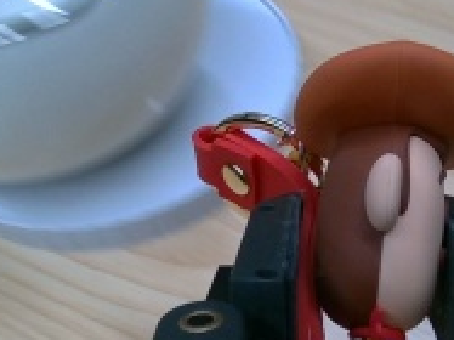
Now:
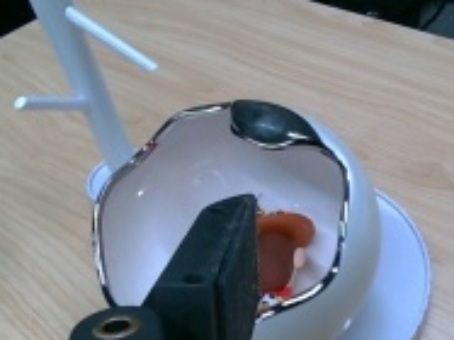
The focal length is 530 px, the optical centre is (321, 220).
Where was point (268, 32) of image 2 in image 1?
out of view
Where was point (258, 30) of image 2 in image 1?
out of view
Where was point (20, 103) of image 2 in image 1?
out of view
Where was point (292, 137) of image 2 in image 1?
out of view
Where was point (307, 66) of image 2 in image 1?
out of view
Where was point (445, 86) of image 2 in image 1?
out of view
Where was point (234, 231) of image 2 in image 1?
on the gripper
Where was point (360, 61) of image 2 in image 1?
out of view
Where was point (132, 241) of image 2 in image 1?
out of view
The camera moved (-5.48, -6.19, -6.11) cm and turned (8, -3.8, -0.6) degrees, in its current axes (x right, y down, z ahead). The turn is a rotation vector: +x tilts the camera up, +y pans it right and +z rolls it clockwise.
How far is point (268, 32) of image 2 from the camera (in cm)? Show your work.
Same point in image 1: out of view, so can't triangulate
Estimated depth ≈ 51.7 cm
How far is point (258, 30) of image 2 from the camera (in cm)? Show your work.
Same point in image 1: out of view, so can't triangulate
Estimated depth ≈ 52.3 cm
